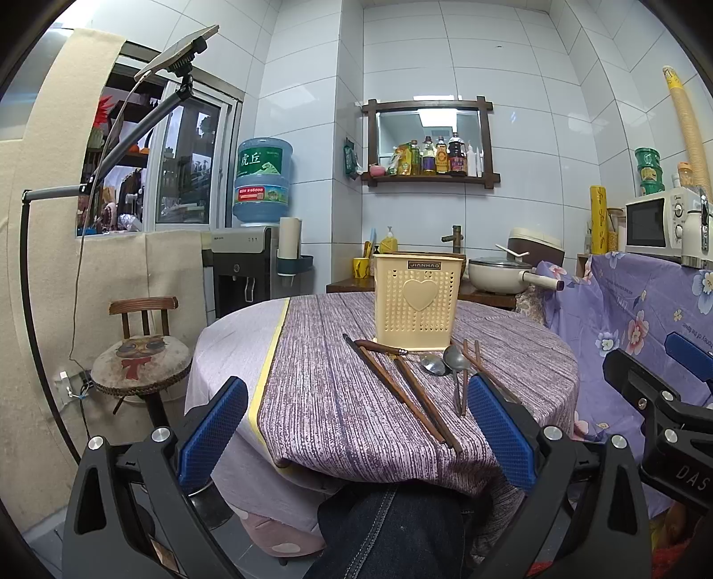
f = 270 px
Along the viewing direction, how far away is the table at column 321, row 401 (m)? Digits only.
0.292

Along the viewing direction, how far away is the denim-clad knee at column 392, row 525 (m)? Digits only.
0.186

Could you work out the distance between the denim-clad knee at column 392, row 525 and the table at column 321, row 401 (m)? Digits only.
0.160

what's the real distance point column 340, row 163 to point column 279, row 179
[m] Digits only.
0.321

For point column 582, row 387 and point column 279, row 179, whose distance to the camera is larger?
point column 279, row 179

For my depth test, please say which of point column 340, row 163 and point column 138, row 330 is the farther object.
point column 340, row 163

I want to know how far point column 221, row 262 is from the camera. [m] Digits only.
1.091

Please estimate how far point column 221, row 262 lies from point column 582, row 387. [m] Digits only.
1.512

